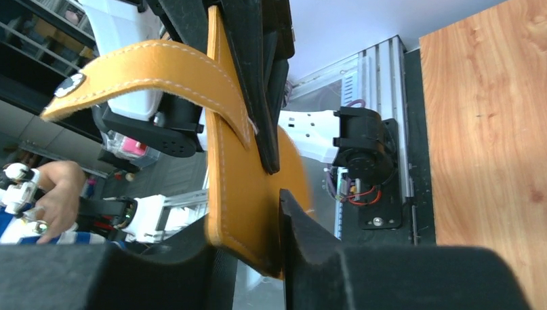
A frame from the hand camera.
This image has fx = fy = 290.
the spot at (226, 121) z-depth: 9.9cm
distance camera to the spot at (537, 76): 40.5cm
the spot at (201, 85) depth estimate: 8.9cm
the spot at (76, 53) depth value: 396.3cm
